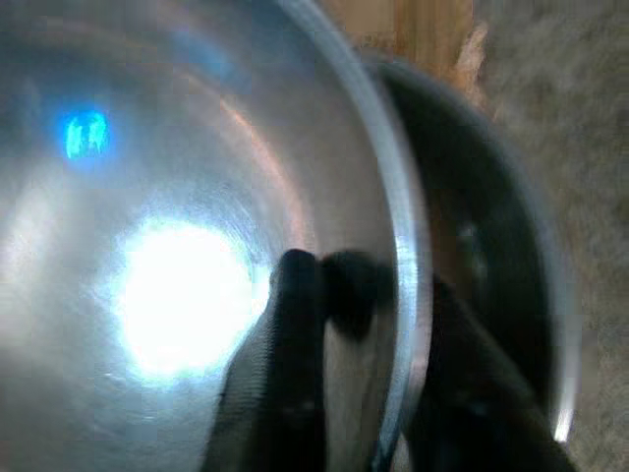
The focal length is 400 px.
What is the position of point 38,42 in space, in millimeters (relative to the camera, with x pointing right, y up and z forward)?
(-73, 50, 106)

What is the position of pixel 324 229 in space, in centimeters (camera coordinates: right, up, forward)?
(0.2, 0.0, 10.0)

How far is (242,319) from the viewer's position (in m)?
0.11

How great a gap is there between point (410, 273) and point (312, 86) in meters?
0.04

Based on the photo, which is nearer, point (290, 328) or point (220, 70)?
point (290, 328)

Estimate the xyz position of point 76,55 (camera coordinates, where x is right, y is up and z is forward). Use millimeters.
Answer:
(-65, 47, 108)

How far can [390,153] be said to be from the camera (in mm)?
64

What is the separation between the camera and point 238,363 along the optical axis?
0.214 feet

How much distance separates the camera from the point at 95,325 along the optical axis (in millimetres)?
110

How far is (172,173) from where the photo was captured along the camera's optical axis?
0.11 meters

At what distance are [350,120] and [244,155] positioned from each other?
0.04 metres

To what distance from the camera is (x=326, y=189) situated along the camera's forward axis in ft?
0.32

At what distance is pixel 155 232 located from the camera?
4.40 inches

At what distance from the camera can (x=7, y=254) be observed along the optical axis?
0.361 ft

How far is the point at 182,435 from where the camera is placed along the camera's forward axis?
0.10 m

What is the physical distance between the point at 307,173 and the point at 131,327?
0.07 metres

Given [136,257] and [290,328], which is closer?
[290,328]

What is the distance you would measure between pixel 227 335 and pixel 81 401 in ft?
0.14

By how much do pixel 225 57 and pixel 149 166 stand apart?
0.125ft

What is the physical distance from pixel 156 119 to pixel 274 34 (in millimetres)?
48

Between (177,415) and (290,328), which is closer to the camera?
(290,328)
